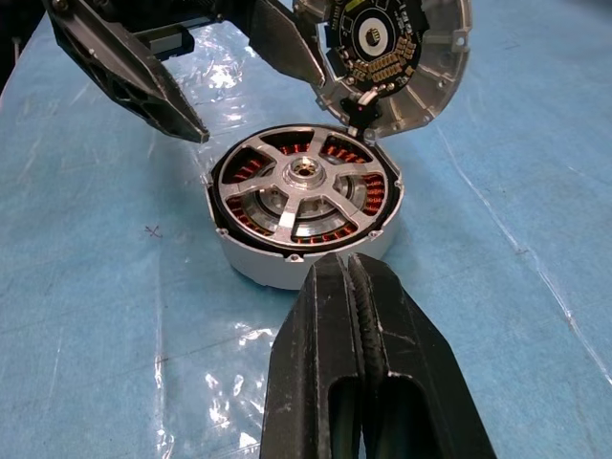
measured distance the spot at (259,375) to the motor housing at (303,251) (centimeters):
5.6
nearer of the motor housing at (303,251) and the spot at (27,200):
motor housing at (303,251)
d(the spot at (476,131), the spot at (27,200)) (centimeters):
29.9
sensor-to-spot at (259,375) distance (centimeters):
15.9
